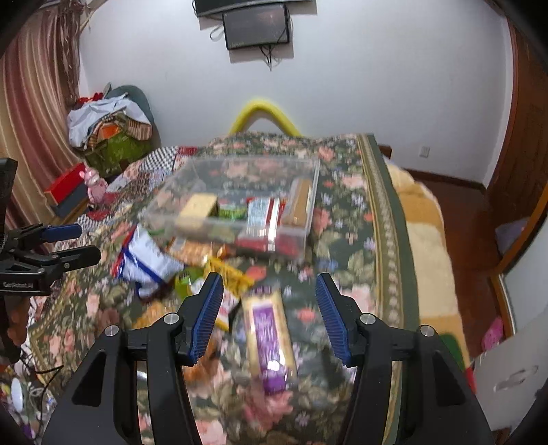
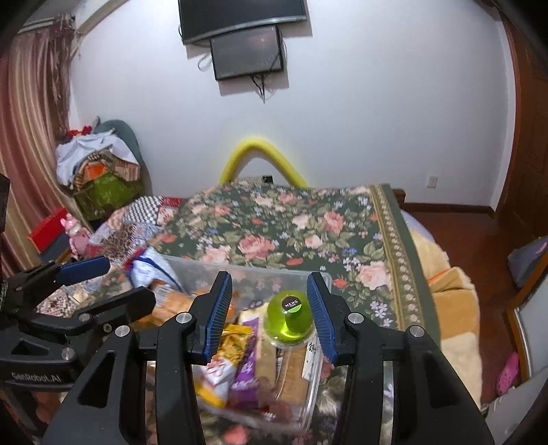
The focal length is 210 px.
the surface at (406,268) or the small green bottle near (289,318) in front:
the small green bottle near (289,318)
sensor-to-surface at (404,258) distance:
29.4 centimeters
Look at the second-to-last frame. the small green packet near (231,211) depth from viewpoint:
33.7 centimeters
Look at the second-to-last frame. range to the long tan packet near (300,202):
29.6 centimeters
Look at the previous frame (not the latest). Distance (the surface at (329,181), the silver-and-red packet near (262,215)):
18.8 centimeters
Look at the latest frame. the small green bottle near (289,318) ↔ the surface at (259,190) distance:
50.9 centimeters
